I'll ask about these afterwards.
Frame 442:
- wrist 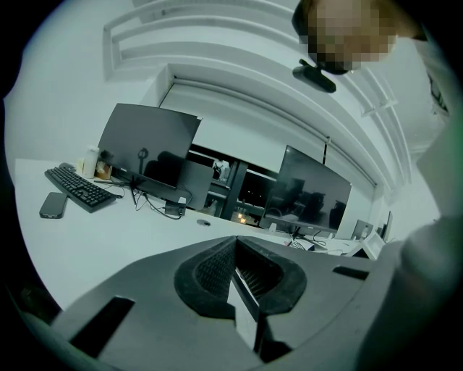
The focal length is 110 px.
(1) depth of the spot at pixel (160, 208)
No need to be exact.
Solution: 44 centimeters
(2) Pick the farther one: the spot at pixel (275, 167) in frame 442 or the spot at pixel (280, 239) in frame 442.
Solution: The spot at pixel (275, 167) in frame 442
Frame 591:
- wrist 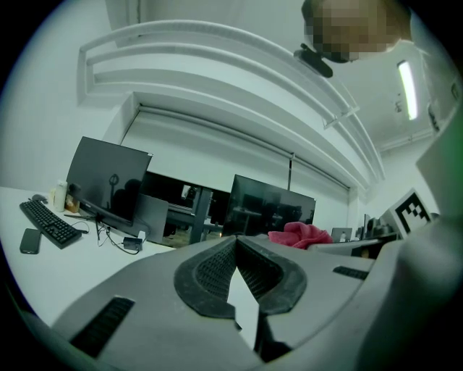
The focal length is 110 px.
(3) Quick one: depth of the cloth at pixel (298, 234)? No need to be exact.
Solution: 16 centimeters
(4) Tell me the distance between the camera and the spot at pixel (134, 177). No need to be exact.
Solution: 40 centimeters
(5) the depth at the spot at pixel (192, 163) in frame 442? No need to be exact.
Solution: 54 centimeters
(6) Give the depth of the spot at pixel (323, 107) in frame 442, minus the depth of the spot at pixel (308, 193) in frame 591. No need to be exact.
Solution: -46 centimeters
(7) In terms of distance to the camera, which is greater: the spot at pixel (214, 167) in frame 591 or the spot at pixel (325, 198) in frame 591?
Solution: The spot at pixel (325, 198) in frame 591
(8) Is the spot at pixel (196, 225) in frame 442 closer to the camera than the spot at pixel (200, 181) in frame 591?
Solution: Yes
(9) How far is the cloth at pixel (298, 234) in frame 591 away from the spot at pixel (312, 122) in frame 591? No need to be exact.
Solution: 128 centimeters
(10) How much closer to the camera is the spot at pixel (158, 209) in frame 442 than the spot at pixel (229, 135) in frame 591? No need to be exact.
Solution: 56 centimeters
